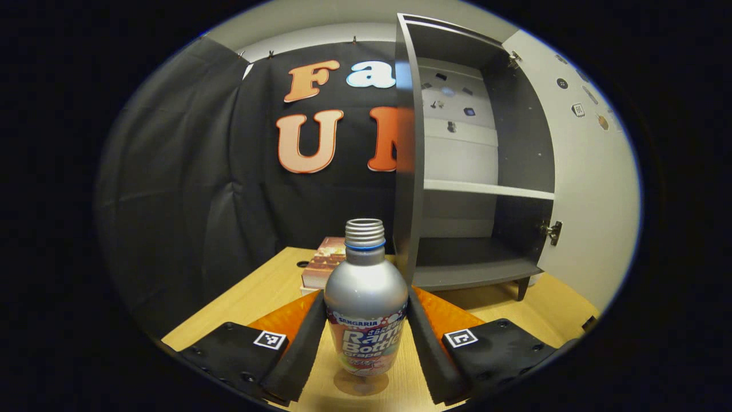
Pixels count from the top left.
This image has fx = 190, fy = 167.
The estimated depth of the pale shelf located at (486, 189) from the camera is 260 mm.
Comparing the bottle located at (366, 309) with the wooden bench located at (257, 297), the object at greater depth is the wooden bench.
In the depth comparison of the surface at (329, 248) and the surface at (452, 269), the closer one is the surface at (452, 269).
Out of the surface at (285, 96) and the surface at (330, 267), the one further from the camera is the surface at (285, 96).
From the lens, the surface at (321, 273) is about 367 mm away.
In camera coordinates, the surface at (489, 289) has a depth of 406 mm.
